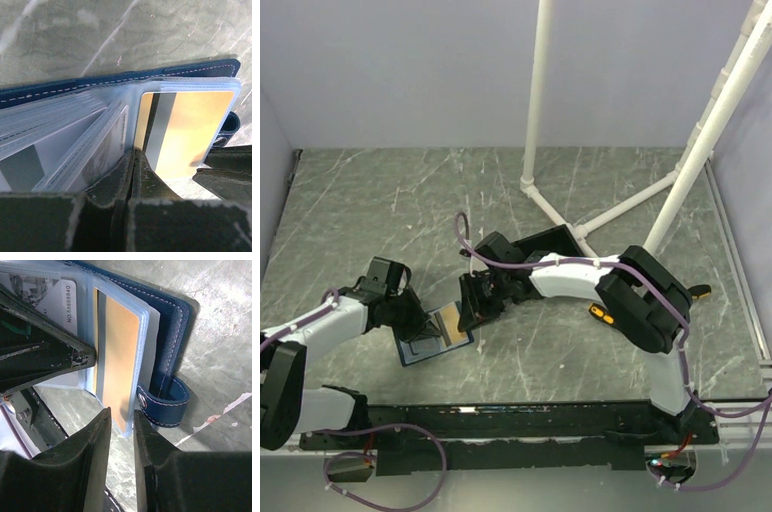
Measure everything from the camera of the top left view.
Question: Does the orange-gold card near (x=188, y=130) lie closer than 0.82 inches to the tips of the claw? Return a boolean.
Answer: false

